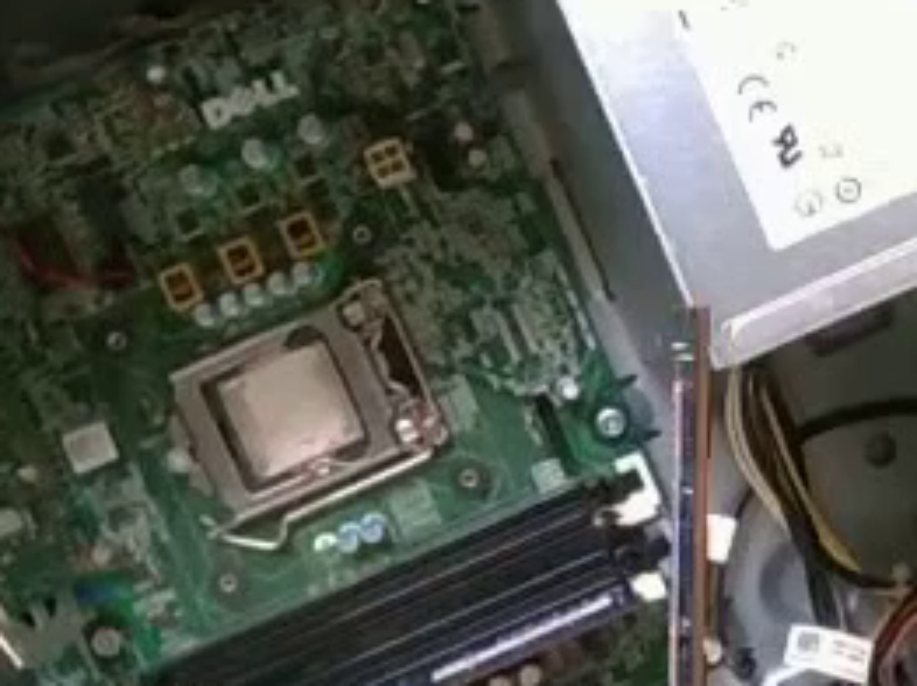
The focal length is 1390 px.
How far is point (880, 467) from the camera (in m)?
0.413
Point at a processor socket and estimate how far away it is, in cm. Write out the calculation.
Pixel: (306, 414)
Opposite edges: (196, 466), (417, 360)
Size in pixels = √((417 - 196)² + (466 - 360)²) = 245 px
Real size ≈ 6.8 cm
Distance = focal length · real size / size in pixels = 1390 · 6.8 / 245 = 38.6 cm
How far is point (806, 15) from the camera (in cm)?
24.9
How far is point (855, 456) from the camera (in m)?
0.412
